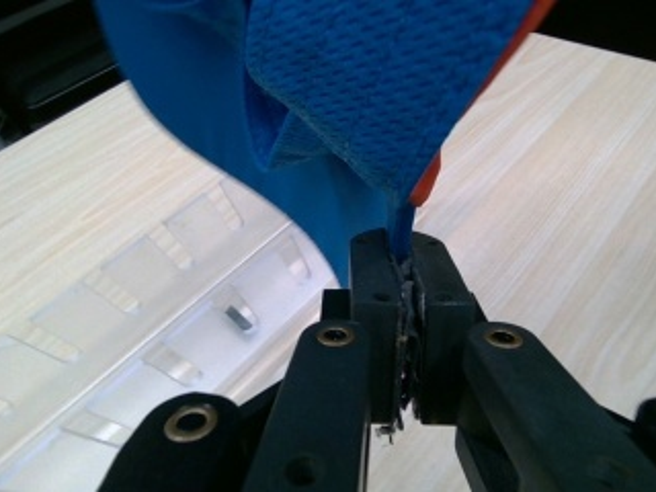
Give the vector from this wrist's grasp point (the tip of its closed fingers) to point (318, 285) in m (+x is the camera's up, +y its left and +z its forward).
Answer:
(-0.017, 0.022, 0.164)

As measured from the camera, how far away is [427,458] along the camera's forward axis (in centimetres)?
21.2

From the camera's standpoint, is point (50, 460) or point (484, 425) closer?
point (484, 425)

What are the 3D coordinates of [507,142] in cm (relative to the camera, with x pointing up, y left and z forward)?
(8.0, -14.0, 33.7)

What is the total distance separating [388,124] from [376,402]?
0.164 ft

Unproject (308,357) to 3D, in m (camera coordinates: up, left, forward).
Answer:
(-0.017, 0.003, 0.067)

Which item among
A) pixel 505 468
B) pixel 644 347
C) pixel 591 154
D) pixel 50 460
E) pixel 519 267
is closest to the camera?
pixel 505 468

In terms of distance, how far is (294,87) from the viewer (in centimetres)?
8.0

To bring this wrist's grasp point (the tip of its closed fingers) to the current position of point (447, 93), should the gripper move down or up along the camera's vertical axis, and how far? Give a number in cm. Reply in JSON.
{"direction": "up", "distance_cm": 3.2}

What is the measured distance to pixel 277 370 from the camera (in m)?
0.254

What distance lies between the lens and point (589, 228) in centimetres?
27.4

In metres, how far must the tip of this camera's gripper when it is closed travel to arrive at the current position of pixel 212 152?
0.097

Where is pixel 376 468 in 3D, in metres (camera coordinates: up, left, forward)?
(-0.108, -0.024, 0.213)

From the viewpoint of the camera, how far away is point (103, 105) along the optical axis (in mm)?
475

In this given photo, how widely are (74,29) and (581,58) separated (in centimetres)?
110.0

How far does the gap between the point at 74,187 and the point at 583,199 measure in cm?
40.5

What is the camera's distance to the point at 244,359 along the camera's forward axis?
0.825 ft

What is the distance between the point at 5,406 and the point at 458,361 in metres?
0.258

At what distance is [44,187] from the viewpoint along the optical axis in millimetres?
404

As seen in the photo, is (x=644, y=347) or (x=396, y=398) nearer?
(x=396, y=398)

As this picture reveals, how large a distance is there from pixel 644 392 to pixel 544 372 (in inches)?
7.91

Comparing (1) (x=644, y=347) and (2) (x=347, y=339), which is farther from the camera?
(1) (x=644, y=347)

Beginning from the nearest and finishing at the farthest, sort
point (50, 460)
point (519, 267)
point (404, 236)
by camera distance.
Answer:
point (404, 236) < point (50, 460) < point (519, 267)

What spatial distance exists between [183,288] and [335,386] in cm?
23.5

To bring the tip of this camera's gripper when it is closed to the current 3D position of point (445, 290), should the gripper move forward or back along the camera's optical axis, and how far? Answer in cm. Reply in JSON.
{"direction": "back", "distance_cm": 3.0}

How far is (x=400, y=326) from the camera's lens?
82 mm

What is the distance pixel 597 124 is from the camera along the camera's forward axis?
331mm
